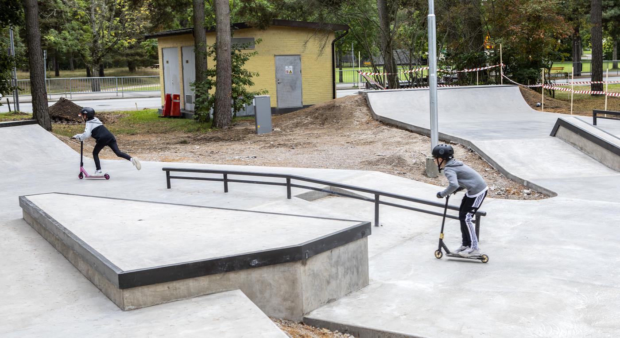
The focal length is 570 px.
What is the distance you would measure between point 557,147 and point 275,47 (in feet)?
48.6

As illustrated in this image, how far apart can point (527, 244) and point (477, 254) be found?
112cm

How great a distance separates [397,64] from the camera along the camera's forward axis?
101 ft

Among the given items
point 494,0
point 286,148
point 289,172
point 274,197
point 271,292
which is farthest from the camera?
point 494,0

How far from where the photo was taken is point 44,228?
6.73 m

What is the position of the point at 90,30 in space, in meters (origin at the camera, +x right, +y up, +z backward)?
(-21.76, 13.75, -56.09)

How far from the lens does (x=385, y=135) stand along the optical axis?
17.4 meters

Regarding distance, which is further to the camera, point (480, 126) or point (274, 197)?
point (480, 126)

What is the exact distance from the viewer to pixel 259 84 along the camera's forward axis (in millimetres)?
25453

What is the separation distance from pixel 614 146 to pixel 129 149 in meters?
13.2

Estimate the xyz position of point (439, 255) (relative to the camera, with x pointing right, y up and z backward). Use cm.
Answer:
(164, -110, -716)

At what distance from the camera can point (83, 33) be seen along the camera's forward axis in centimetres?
5500

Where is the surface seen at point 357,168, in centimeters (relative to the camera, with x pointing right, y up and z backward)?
(109, 2, -1293)

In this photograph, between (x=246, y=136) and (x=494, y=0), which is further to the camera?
(x=494, y=0)

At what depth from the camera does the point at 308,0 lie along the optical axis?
26.5m

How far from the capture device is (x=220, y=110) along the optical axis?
20922mm

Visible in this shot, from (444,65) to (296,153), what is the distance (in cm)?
1551

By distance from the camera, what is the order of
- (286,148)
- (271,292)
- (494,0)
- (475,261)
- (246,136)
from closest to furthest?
(271,292), (475,261), (286,148), (246,136), (494,0)

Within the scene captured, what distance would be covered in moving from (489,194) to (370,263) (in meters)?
4.96

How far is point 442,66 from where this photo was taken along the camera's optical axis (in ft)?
92.8

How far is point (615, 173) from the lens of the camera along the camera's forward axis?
12.2 meters

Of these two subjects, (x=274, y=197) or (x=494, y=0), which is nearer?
(x=274, y=197)

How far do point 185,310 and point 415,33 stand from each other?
24726mm
